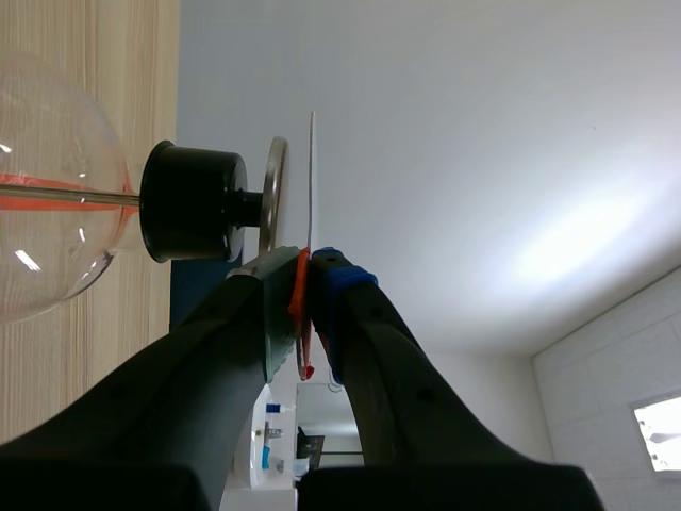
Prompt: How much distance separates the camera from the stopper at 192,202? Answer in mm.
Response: 122 mm, roughly.

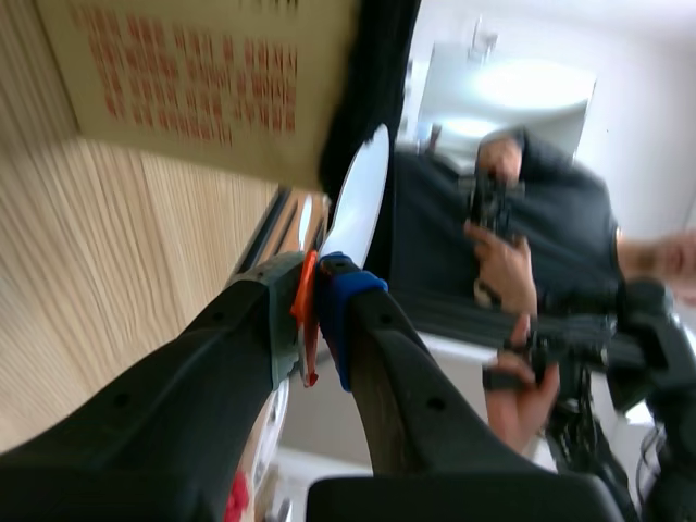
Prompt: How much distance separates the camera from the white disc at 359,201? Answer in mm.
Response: 146 mm, roughly.

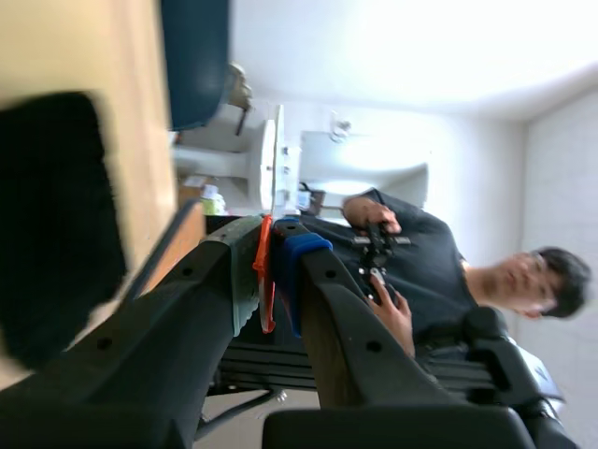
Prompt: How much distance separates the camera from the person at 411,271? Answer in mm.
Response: 971 mm, roughly.

